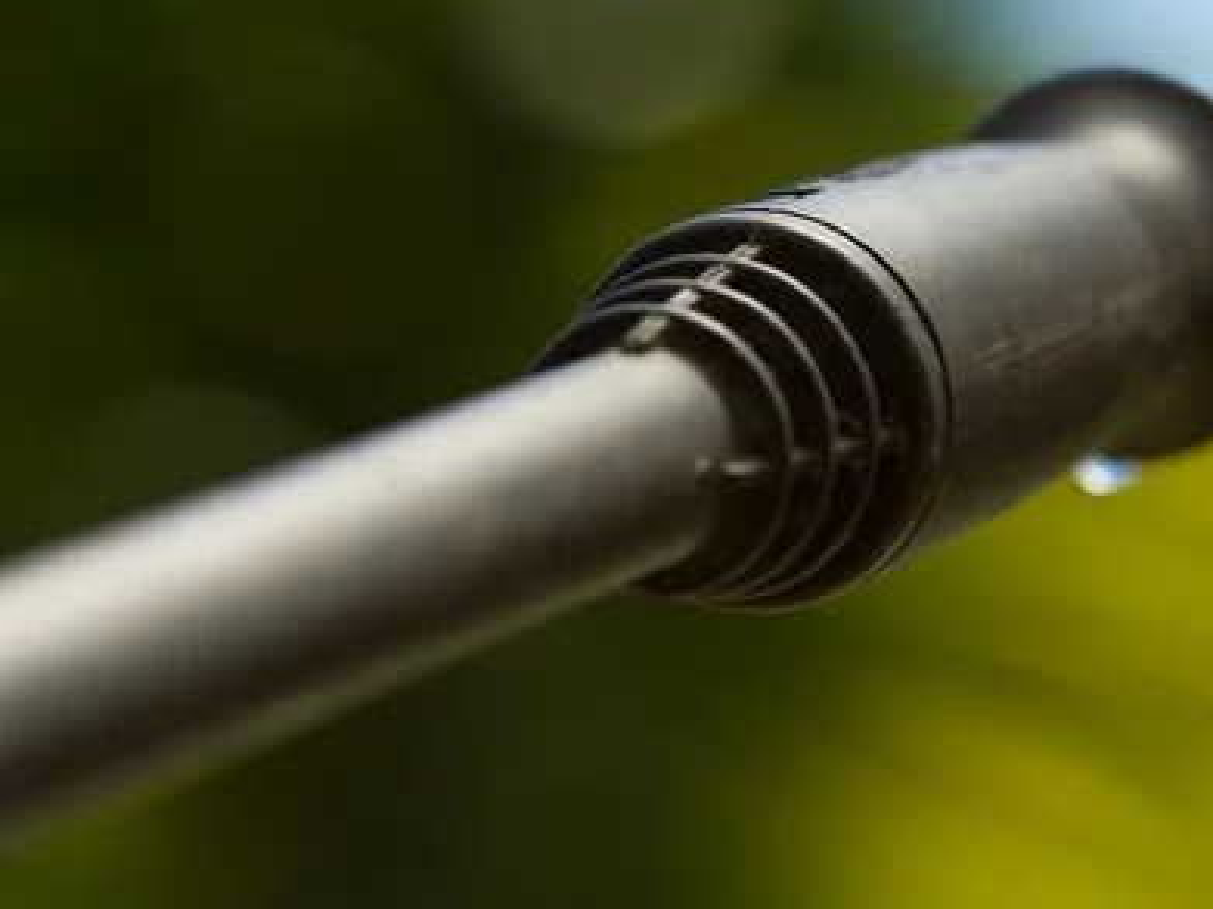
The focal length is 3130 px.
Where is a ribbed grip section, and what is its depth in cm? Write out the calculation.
Position in the image: (777, 404)
Edge pixels: (699, 221), (845, 587)
Apparent size = sqrt((845 - 699)^2 + (587 - 221)^2) = 394 px
Actual size ≈ 2.9 cm
Depth = focal length * actual size / apparent size = 3130 * 2.9 / 394 = 23.0 cm
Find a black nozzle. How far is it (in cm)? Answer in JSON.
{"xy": [969, 327], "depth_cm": 24.5}
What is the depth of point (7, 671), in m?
0.18
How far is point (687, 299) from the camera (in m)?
0.23
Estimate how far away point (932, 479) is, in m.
0.24
